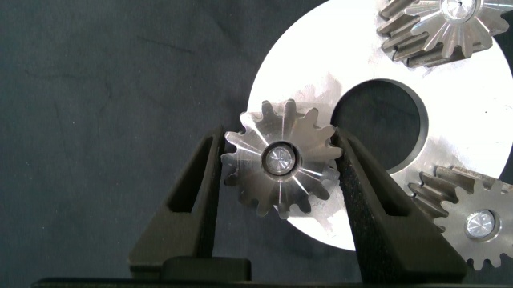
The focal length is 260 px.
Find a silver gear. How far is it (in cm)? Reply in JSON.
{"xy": [285, 152], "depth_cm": 10.8}
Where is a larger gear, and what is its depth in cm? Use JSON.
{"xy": [462, 198], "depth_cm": 11.4}
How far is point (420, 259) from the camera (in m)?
0.065
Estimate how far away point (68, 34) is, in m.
0.140
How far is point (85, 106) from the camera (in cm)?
14.5
